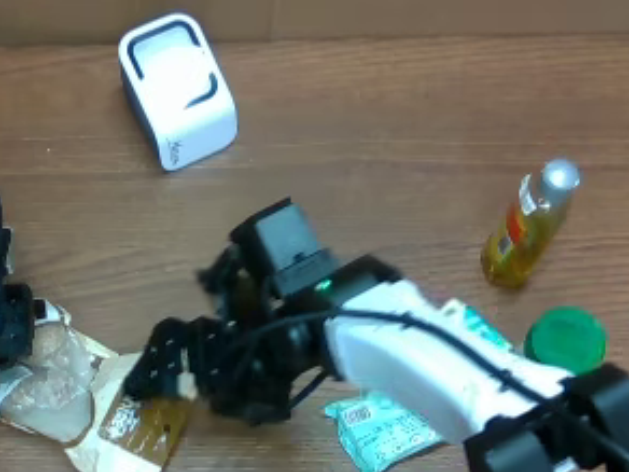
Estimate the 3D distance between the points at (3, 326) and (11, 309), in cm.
1.7
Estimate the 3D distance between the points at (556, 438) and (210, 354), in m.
0.340
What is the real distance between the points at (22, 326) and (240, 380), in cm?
19.3
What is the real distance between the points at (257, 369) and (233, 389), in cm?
3.1
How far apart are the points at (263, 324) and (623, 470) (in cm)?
32.9
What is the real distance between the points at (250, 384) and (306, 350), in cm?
12.8
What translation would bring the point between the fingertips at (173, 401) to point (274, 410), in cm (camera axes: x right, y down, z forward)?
8.8, 0.7, -4.9
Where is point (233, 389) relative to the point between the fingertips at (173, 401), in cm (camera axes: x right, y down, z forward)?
5.1, -1.2, -8.9
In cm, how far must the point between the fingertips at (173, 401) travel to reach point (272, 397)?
10.5
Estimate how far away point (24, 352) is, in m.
0.834
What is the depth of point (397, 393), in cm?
62.2
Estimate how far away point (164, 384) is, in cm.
80.1
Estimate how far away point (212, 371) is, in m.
0.803
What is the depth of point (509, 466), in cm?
48.3
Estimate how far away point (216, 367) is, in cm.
80.8
